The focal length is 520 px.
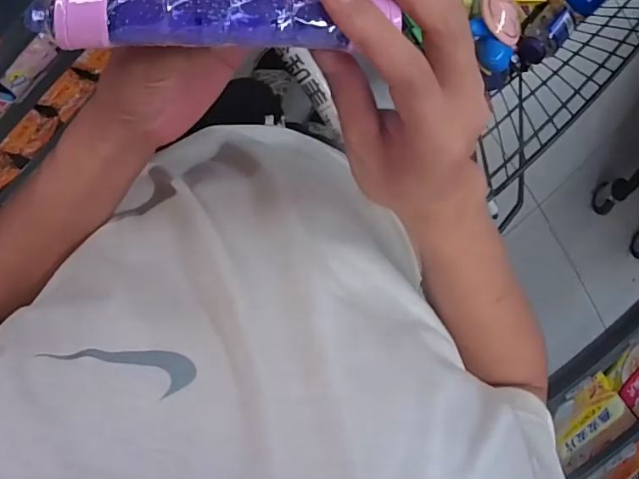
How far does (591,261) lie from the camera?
1.396m

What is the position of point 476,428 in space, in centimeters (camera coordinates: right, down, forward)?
(8.8, 9.9, 25.6)

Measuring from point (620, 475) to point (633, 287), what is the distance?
1.898 feet

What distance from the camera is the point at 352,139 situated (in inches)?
9.61

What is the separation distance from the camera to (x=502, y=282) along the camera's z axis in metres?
0.346

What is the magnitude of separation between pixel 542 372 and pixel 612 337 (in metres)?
1.289

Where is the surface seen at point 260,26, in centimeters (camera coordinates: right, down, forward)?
(-2.0, -8.2, 19.0)

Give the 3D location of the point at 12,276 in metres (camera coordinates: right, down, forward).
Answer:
(-0.203, 0.029, 0.308)

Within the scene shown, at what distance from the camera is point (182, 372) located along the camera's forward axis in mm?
209

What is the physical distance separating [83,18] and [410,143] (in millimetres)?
142

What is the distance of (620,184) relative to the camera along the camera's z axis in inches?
48.63

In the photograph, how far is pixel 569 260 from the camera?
4.612ft

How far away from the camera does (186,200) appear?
1.077 feet

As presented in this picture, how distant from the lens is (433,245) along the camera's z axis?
0.321m

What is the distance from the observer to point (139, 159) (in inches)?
12.45
